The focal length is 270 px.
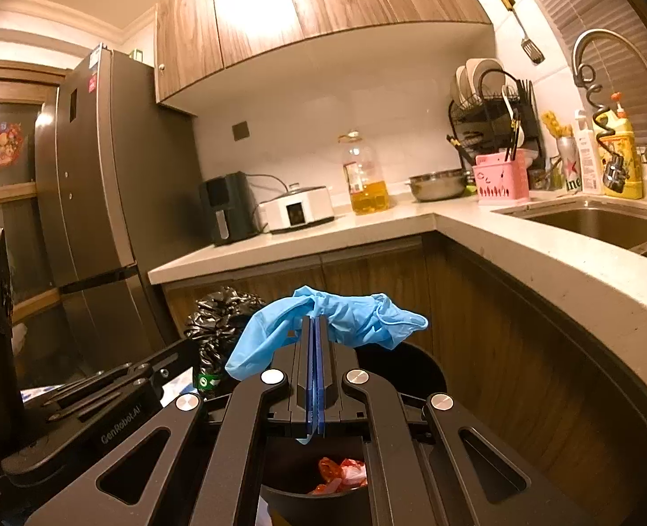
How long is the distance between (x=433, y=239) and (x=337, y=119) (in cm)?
79.8

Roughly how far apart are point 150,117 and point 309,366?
4.228 feet

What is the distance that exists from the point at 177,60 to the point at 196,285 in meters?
1.014

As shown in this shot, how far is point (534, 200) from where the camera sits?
21.24 inches

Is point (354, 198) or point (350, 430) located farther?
point (354, 198)

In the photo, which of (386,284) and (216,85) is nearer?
(386,284)

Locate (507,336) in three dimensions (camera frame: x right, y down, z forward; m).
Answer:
(0.309, 0.124, 0.368)

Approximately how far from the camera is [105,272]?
2.443 feet

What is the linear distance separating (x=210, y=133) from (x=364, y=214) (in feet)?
3.133

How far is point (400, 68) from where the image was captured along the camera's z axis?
1040 millimetres

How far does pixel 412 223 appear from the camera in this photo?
0.686m

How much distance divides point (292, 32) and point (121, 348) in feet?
4.667

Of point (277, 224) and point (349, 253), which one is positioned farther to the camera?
point (277, 224)

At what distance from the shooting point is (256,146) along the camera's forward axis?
4.072ft

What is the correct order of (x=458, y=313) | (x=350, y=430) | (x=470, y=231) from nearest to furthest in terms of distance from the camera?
1. (x=350, y=430)
2. (x=470, y=231)
3. (x=458, y=313)

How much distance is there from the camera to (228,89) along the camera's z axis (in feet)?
3.417

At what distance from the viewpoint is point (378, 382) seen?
0.078 meters

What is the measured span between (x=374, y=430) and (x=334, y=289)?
28.63 inches

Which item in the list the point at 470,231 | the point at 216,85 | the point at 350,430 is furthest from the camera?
the point at 216,85

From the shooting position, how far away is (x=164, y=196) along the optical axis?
993 millimetres

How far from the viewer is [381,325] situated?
0.140 metres

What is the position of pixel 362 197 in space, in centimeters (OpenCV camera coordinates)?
(15.2, -25.4, 102.8)

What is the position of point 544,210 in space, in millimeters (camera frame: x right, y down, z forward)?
(548, -125, 495)
